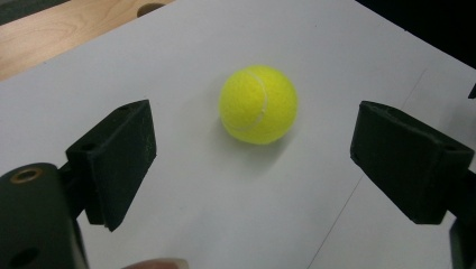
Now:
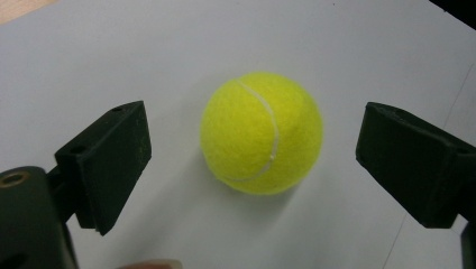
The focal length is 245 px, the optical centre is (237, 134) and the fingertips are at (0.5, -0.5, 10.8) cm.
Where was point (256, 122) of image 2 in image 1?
[254, 90]
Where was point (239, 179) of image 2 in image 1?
[244, 128]
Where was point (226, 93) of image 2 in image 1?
[235, 76]
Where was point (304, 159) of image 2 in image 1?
[284, 114]
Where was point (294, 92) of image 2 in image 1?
[277, 74]
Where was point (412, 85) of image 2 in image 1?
[375, 83]
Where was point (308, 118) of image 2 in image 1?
[285, 89]
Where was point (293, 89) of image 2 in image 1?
[277, 73]
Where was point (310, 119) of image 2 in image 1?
[287, 89]
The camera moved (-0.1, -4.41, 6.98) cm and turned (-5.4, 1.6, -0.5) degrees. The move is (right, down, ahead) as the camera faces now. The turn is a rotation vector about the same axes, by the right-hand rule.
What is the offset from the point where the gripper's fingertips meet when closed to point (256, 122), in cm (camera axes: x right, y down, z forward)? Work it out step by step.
In image 1: (254, 90)
Lens distortion: small
Corrected for the turn = (254, 90) rotated by (5.4, -1.6, 0.5) degrees = (248, 66)
Disparity in y = 66 - 122 = -56 px
Pixels from centre = 66 - 134 = -68 px
Depth = (focal length * move down - pixels from centre * move ahead) / disparity = (245 * (-4.41) - (-68) * 6.98) / (-56) = (-1080.45 - (-474.64)) / (-56) = -605.81 / (-56) = 10.8 cm
Right of the camera = (x - centre x) * depth / focal length = (256 - 237) * 10.8 / 245 = 0.8 cm
Down from the camera = (y - centre y) * depth / focal length = (122 - 134) * 10.8 / 245 = -0.5 cm
From the fingertips = (right, down, depth) - fingertips = (0.8, -0.5, 10.8) - (0.5, -0.5, 10.8) = (0.3, 0.0, 0.0) cm
Between the fingers? yes
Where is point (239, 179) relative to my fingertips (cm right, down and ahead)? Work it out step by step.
In image 1: (244, 128)
Lens distortion: small
Corrected for the turn = (244, 128) rotated by (5.4, -1.6, 0.5) degrees = (237, 105)
Disparity in y = 105 - 179 = -74 px
Pixels from centre = 105 - 134 = -29 px
Depth = (focal length * move down - pixels from centre * move ahead) / disparity = (245 * (-4.41) - (-29) * 6.98) / (-74) = (-1080.45 - (-202.42)) / (-74) = -878.03 / (-74) = 11.9 cm
Right of the camera = (x - centre x) * depth / focal length = (239 - 237) * 11.9 / 245 = 0.1 cm
Down from the camera = (y - centre y) * depth / focal length = (179 - 134) * 11.9 / 245 = 2.2 cm
From the fingertips = (right, down, depth) - fingertips = (0.1, 2.2, 11.9) - (0.5, -0.5, 10.8) = (-0.4, 2.7, 1.1) cm
Between the fingers? no
